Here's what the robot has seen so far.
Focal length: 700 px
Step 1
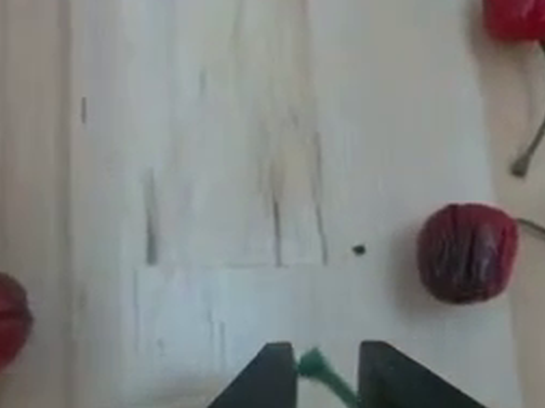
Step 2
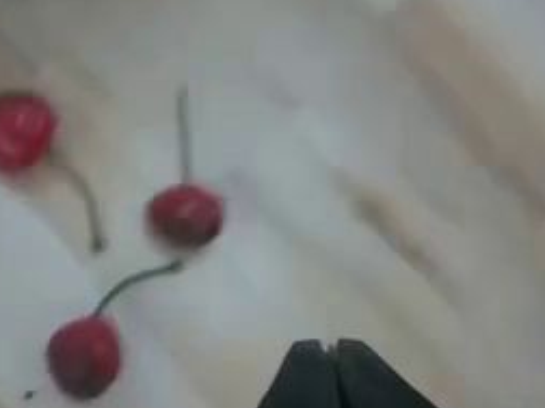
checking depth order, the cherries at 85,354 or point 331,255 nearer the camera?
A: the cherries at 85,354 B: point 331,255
A: the cherries at 85,354
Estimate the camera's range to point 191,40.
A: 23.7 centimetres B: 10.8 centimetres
A: 23.7 centimetres
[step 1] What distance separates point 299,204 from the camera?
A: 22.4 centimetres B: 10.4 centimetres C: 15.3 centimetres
C: 15.3 centimetres
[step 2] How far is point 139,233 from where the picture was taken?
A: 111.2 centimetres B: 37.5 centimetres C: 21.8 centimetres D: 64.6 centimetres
C: 21.8 centimetres
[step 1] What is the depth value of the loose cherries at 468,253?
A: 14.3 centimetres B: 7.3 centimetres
A: 14.3 centimetres
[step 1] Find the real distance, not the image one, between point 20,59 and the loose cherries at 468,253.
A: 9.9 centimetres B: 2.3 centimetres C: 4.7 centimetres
A: 9.9 centimetres
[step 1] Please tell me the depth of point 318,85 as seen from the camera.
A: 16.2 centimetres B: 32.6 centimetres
A: 16.2 centimetres
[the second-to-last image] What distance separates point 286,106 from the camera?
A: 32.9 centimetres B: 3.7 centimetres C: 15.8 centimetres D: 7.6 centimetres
C: 15.8 centimetres
